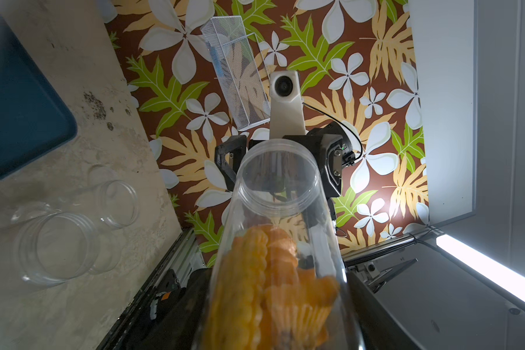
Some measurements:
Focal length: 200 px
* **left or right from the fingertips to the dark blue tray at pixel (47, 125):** left
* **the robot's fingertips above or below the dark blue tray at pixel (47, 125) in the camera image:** below
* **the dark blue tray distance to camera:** 31 cm
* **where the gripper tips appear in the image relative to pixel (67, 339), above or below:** above
